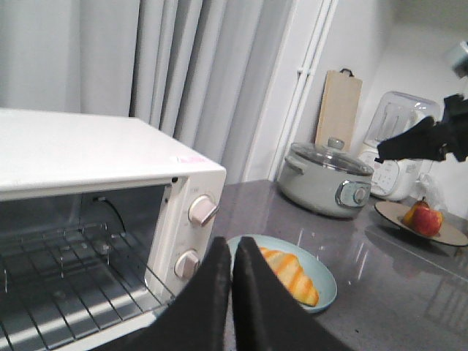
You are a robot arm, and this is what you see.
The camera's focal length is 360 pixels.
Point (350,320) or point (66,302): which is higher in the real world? point (66,302)
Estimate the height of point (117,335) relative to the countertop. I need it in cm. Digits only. 4.1
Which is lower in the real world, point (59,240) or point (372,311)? point (372,311)
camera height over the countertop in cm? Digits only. 34.1
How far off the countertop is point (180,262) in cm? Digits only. 8.2
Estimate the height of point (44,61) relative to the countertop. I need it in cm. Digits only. 25.1
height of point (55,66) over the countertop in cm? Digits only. 24.5
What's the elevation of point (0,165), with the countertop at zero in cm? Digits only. 20.9
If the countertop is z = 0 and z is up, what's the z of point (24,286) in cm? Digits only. 3.9
